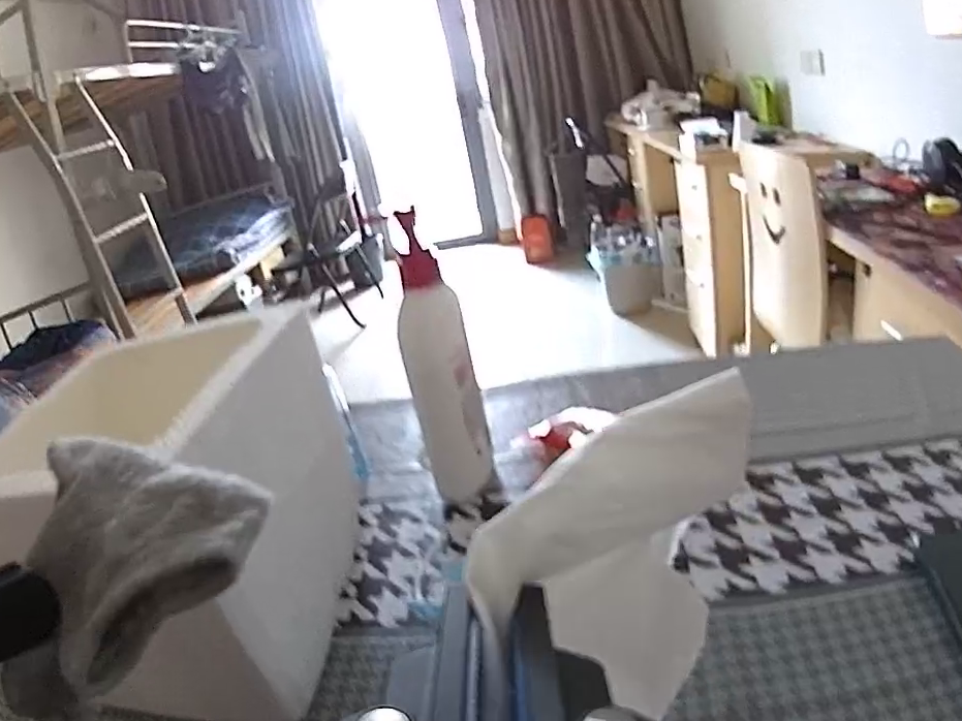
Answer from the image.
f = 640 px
**Question:** From the camera's view, which of the two is not the rightmost: the white tissue or the red pump?
**Answer:** The red pump

**Question:** Looking through the back of a transparency of this image, is the white tissue on the left or right of the sock at (141,556)?
**Answer:** Left

**Question:** A laser rangefinder at the camera fires one pulse that strikes both the red pump and the sock at (141,556). Does the reflection off the red pump come back earlier?
**Answer:** No

**Question:** If the sock at (141,556) is dragged toward the red pump, which side of the sock at (141,556) trails, right or left?
**Answer:** Left

